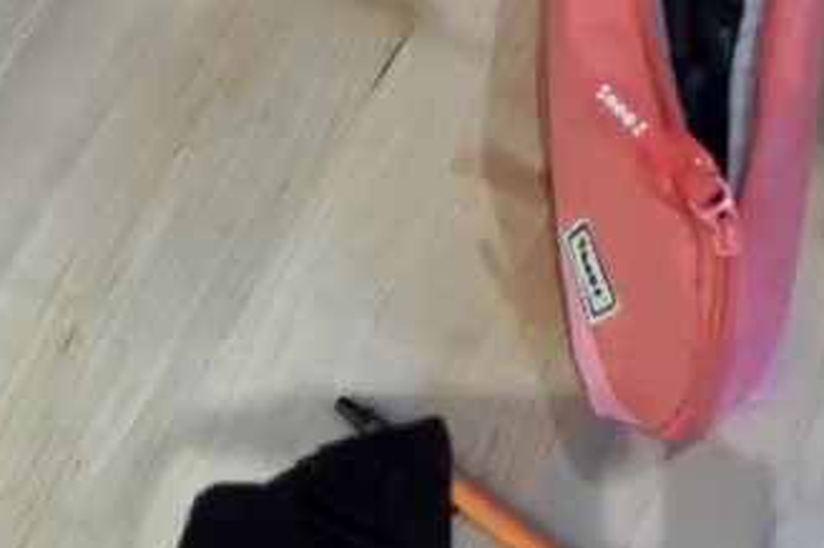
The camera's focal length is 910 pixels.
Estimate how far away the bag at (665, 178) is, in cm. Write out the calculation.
Physical size: about 9.0 cm
Opposite edges: (553, 178), (807, 178)
Size in the image = 807 - 553 = 254 px
Distance from the camera = focal length * physical size / size in the image = 910 * 9.0 / 254 = 32.2 cm
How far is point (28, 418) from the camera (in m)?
0.365
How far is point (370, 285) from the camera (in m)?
0.377
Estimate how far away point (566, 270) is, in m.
0.358
